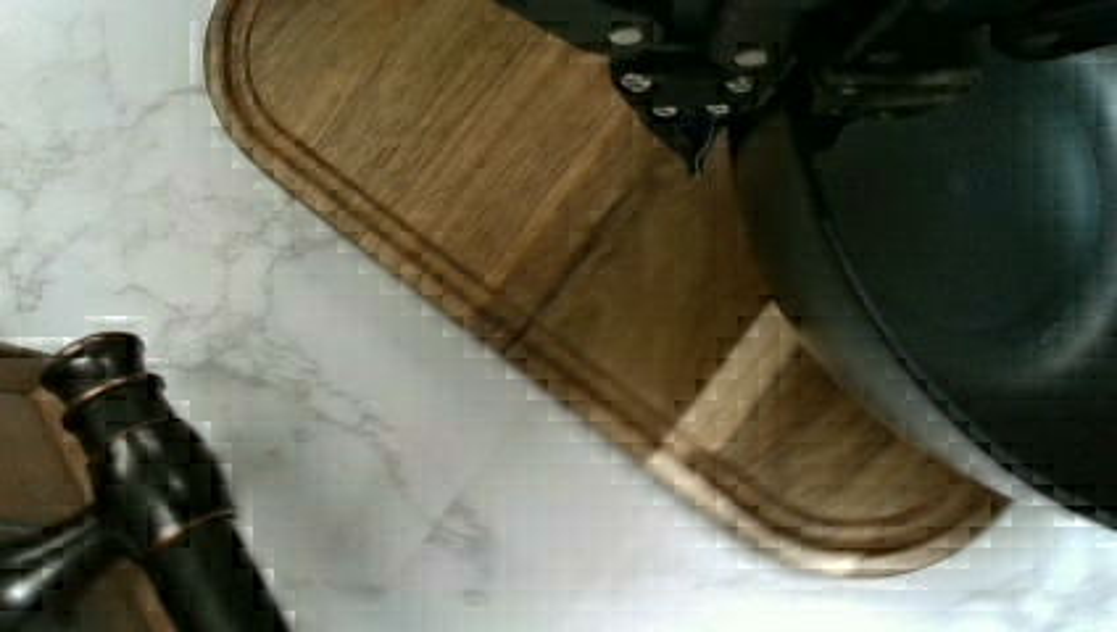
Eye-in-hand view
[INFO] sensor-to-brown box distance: 24.8 centimeters
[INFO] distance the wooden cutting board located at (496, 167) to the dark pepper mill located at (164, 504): 14.2 centimeters
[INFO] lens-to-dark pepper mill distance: 18.9 centimeters
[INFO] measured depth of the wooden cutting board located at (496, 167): 27.2 centimeters
